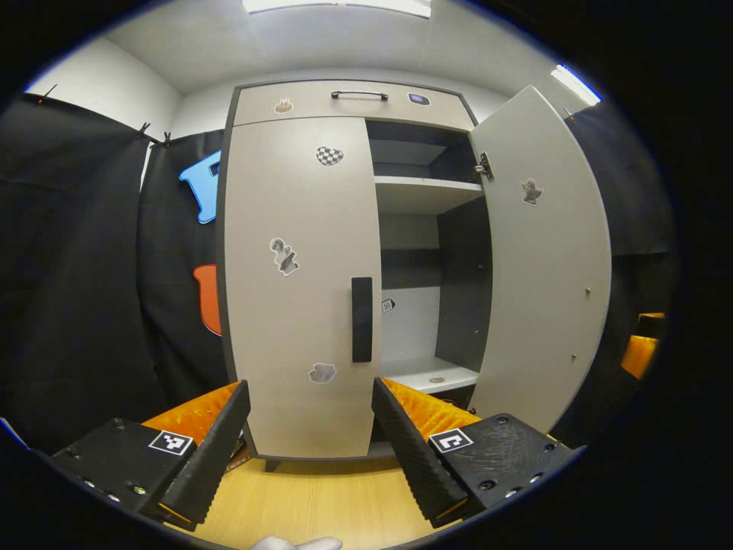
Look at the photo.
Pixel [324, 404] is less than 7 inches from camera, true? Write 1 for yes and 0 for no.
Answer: 0
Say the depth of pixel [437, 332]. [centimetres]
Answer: 70.4 centimetres
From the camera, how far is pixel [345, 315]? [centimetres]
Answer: 38.0 centimetres
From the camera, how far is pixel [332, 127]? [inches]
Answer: 14.5 inches
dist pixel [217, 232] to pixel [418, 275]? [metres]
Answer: 0.528 metres
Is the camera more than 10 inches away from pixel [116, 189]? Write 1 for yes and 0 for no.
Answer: 1
